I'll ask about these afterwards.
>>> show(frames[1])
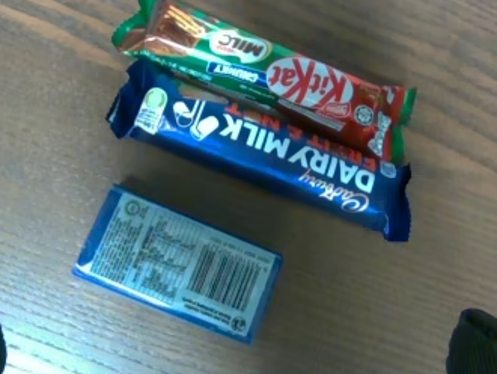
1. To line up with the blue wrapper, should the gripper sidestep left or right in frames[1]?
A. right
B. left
B
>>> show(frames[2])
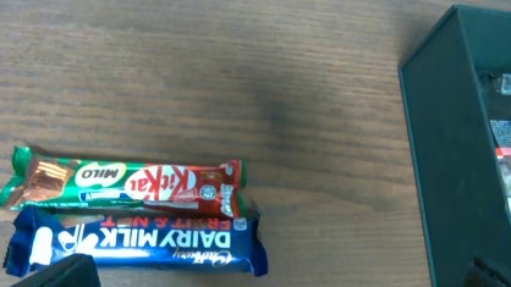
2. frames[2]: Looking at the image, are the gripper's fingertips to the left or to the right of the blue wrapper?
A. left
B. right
B
